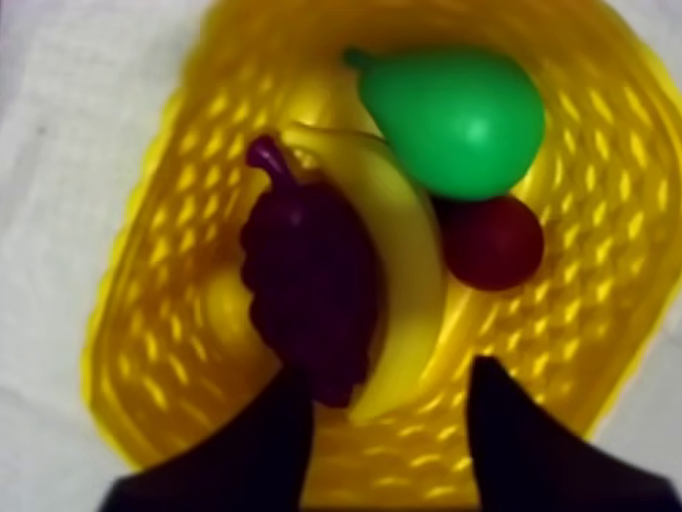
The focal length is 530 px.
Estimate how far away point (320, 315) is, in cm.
20.3
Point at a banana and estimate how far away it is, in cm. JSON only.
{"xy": [403, 259], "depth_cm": 22.2}
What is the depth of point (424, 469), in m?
0.226
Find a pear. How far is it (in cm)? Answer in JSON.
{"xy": [456, 120], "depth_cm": 18.7}
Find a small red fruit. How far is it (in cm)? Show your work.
Pixel: (493, 243)
Edges: (441, 244), (543, 242)
Apparent size = √((543 − 441)² + (244 − 242)²) = 102 px
Actual size ≈ 4.4 cm
Distance from the camera = focal length × actual size ÷ apparent size = 530 × 4.4 ÷ 102 = 22.9 cm
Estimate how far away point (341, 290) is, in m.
0.204
